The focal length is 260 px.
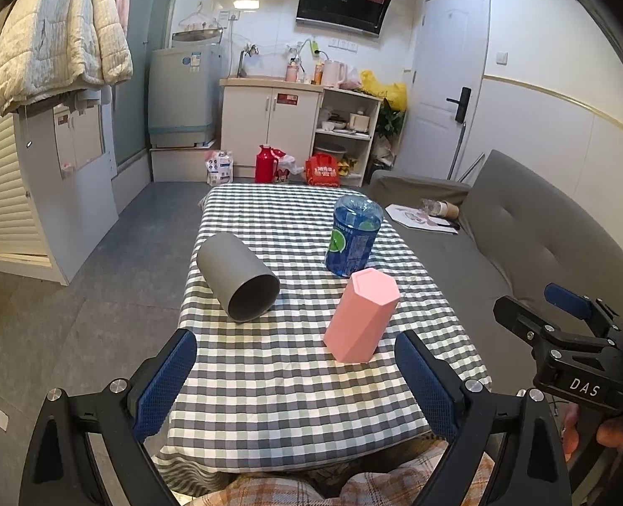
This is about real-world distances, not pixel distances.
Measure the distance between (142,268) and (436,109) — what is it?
212.0cm

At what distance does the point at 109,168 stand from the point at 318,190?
129.7 cm

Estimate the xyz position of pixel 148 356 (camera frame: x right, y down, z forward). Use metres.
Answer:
(-0.542, 0.346, 0.687)

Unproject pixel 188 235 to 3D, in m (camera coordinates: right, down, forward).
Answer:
(-0.650, -0.094, 1.254)

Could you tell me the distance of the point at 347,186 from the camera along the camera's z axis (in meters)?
2.12

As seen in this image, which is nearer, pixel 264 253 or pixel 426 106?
pixel 264 253

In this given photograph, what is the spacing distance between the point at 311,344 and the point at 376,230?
17.6 cm

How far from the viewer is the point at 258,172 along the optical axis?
1645 millimetres

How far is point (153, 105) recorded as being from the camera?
1.40 m

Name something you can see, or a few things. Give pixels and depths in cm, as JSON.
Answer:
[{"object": "pink hexagonal cup", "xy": [361, 315], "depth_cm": 23.8}, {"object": "blue printed cup", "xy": [354, 237], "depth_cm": 35.0}, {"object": "grey cup", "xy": [237, 276], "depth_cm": 26.5}, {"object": "table", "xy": [304, 392], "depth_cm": 23.7}]

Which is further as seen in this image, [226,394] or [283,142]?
[283,142]

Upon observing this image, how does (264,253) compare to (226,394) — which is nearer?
(226,394)

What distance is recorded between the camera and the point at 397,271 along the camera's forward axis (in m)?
0.43

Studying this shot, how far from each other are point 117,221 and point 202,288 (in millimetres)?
1416

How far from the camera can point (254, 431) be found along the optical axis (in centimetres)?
19.4

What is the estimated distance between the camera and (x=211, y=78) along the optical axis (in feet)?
4.77

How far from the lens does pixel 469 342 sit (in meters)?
0.32

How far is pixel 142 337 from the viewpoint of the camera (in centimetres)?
73.4
